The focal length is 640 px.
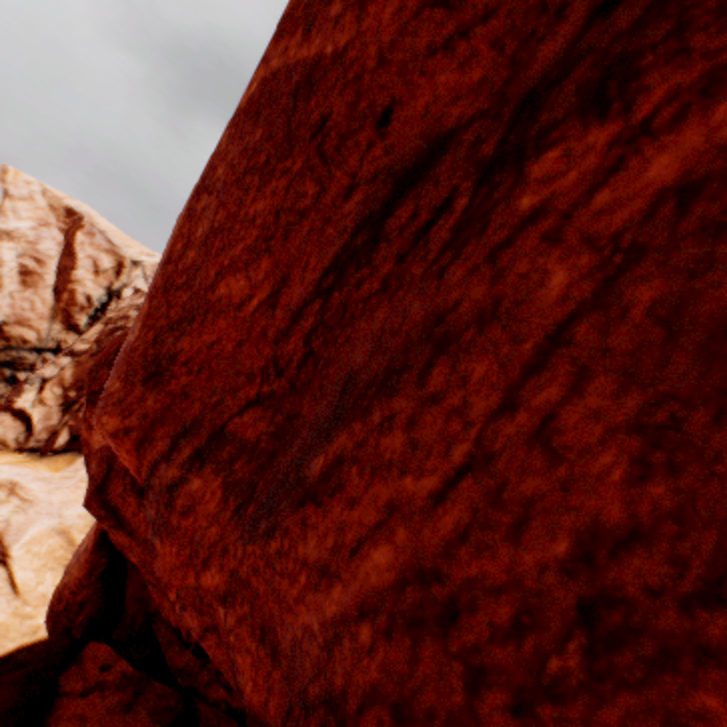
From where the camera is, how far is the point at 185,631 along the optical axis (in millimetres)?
8436

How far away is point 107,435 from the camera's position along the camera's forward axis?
4.28 meters

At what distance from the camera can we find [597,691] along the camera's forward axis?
5.29 ft

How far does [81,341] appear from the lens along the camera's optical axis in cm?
2815

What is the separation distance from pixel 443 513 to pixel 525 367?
0.52 metres

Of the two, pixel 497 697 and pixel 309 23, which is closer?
pixel 497 697

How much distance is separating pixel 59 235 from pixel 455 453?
4172cm

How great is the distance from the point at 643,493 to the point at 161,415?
2.97m

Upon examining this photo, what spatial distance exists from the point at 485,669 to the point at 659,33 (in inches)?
80.9

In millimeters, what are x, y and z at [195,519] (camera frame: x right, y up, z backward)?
(-934, -860, -3452)

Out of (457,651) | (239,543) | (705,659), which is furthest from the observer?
(239,543)

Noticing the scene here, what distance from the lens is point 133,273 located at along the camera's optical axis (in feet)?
118

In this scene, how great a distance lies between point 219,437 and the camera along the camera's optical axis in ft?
11.6

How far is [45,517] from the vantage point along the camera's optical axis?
20.6 m

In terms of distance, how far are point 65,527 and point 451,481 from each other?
2185 cm

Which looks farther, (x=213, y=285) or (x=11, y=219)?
(x=11, y=219)

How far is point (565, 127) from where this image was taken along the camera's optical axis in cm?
229

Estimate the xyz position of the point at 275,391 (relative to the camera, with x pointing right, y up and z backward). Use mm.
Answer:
(-466, -147, -3289)

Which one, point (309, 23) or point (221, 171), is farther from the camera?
point (221, 171)

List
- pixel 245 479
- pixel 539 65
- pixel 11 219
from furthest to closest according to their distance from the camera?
1. pixel 11 219
2. pixel 245 479
3. pixel 539 65

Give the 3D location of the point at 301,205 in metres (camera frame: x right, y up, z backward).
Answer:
(-0.32, 0.79, -3.20)

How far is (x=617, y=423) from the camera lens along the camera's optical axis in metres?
1.76

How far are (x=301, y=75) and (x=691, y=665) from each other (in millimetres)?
2998
